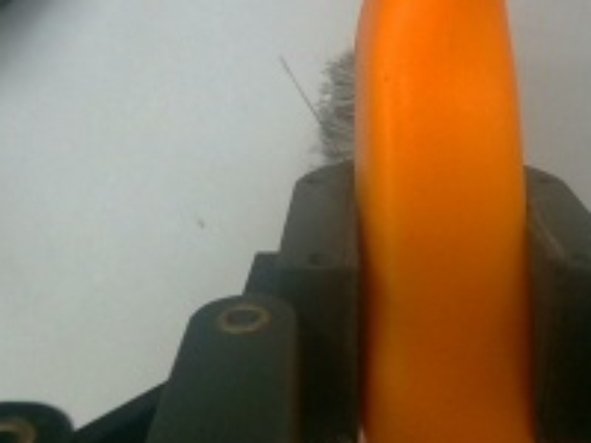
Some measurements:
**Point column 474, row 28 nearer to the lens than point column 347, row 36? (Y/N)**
Y

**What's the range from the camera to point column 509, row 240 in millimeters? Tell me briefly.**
Roughly 69 mm from the viewpoint.

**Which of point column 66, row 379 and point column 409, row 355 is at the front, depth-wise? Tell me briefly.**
Point column 409, row 355 is closer to the camera.

